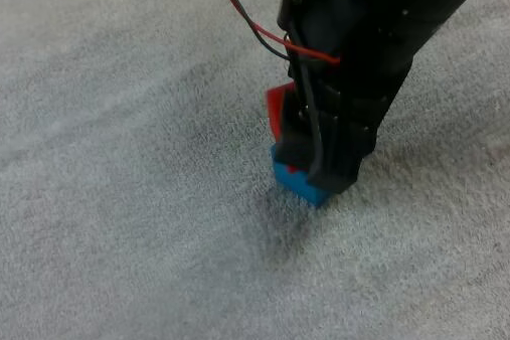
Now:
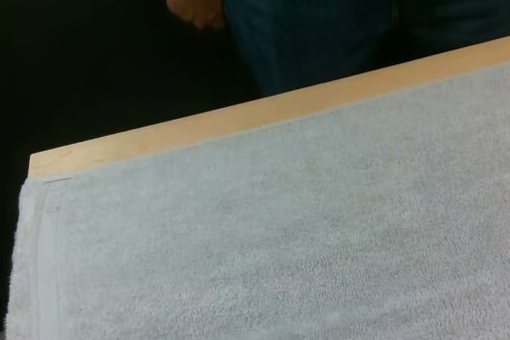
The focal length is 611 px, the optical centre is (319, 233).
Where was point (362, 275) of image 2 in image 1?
[79, 80]
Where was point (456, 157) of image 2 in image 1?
out of view
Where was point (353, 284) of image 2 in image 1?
[70, 90]
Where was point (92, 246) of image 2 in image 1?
out of view
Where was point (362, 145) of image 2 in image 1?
out of view
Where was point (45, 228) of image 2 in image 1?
out of view
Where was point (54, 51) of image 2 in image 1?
out of view
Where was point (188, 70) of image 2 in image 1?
out of view
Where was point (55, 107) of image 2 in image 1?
out of view
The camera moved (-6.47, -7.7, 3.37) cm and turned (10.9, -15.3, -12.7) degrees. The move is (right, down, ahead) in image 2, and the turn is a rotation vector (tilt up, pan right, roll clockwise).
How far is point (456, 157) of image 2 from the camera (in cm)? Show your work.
Same point in image 1: out of view, so can't triangulate
Depth by eye ≈ 53.5 cm
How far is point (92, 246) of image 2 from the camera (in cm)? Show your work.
Same point in image 1: out of view, so can't triangulate
Depth by eye ≈ 53.0 cm
